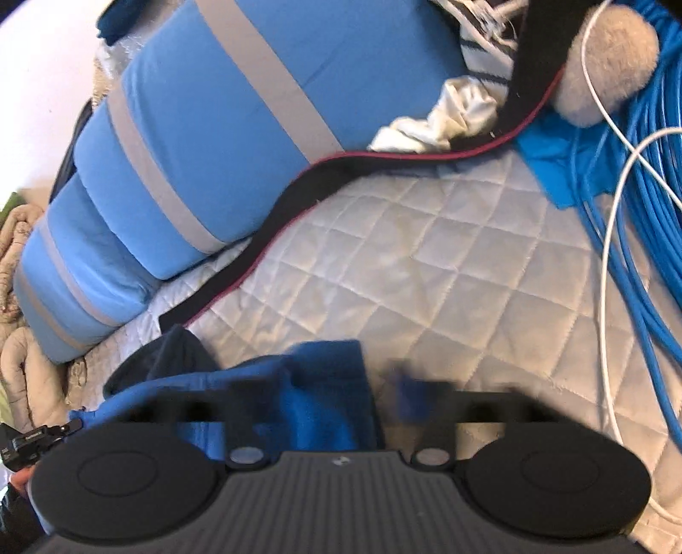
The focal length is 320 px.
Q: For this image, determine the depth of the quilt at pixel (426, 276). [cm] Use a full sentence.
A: The quilt at pixel (426, 276) lies at roughly 22.3 centimeters from the camera.
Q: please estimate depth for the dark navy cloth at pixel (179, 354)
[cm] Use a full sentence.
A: The z-distance from the camera to the dark navy cloth at pixel (179, 354) is 28.9 centimeters.
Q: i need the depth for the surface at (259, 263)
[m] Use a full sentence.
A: The distance between the lens and the surface at (259, 263) is 0.352 meters.
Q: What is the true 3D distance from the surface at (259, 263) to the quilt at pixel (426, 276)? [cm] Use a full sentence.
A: As the crow flies, the surface at (259, 263) to the quilt at pixel (426, 276) is 20.2 centimeters.
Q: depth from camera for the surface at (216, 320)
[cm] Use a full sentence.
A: The range from the camera to the surface at (216, 320) is 36.1 centimeters.
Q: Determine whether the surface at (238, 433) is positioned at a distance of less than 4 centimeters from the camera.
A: No.
